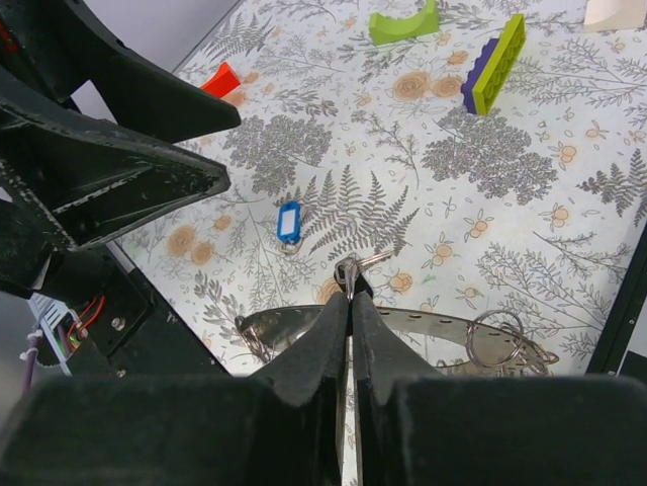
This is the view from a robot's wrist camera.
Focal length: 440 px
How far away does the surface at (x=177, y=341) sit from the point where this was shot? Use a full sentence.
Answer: The depth of the surface at (x=177, y=341) is 437 mm.
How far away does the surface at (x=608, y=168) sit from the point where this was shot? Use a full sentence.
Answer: The depth of the surface at (x=608, y=168) is 328 mm.
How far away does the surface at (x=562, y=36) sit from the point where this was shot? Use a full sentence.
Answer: The depth of the surface at (x=562, y=36) is 402 mm.
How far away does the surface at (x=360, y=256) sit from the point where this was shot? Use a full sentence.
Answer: The depth of the surface at (x=360, y=256) is 391 mm.
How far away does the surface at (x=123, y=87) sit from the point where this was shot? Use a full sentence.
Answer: The depth of the surface at (x=123, y=87) is 272 mm.
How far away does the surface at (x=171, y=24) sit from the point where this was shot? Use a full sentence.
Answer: The depth of the surface at (x=171, y=24) is 735 mm.
